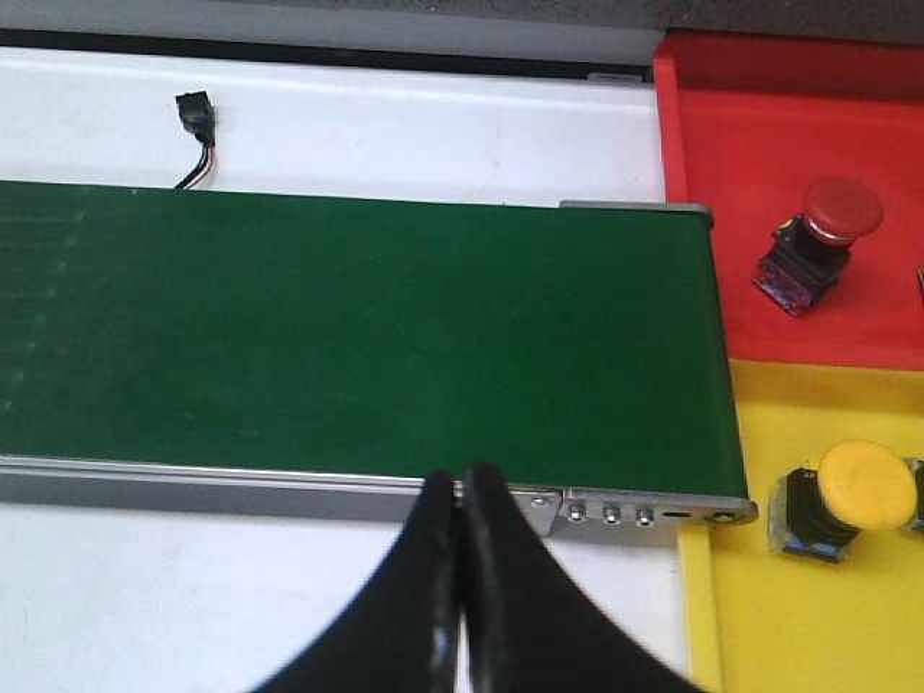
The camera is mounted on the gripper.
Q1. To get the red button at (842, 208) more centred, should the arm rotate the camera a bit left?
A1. no

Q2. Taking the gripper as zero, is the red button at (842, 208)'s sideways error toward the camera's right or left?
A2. right

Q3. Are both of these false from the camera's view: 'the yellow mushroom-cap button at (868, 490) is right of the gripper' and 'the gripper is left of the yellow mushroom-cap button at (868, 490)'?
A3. no

